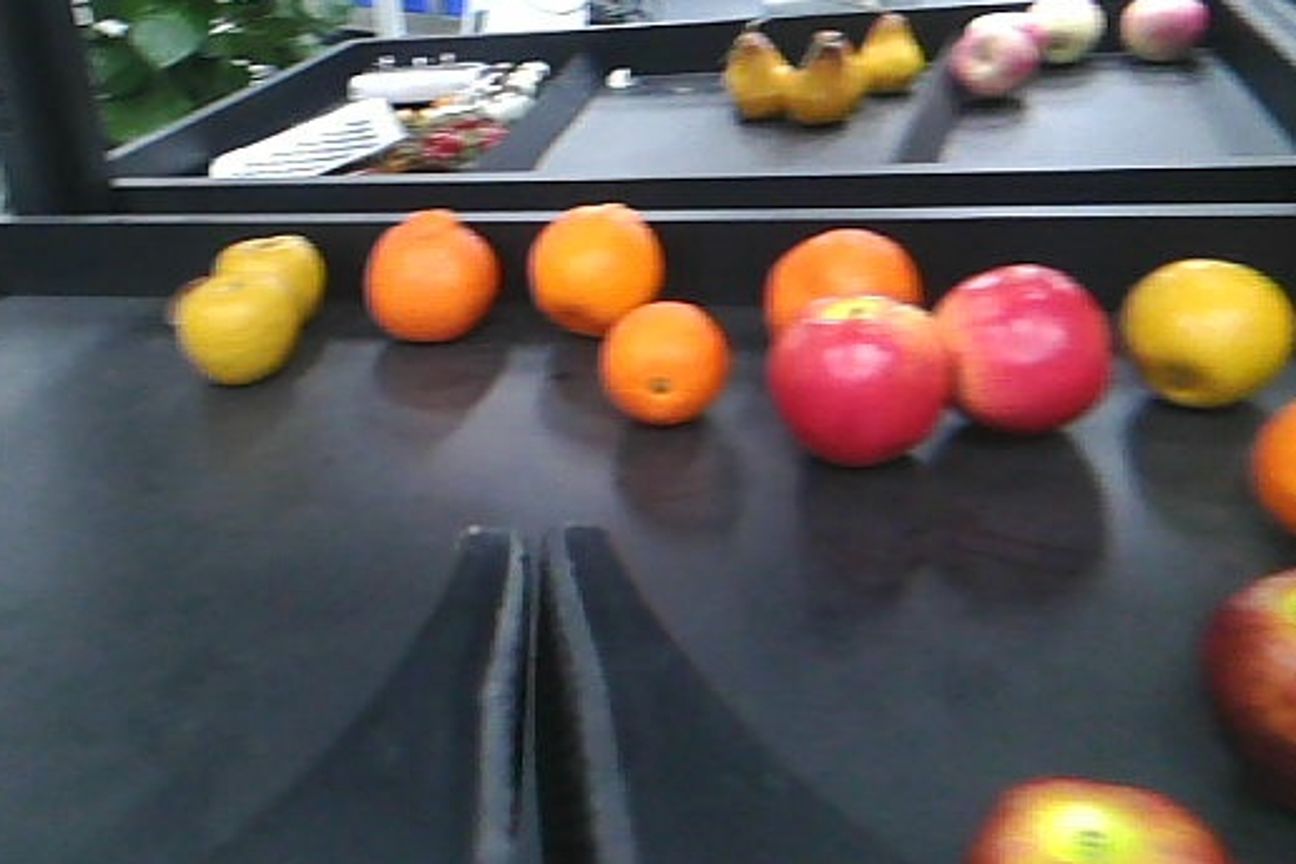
the apple at x=1028, y=337 breadth: 8.3 cm.
lens-to-apple at x=1028, y=337 distance: 66.3 cm.
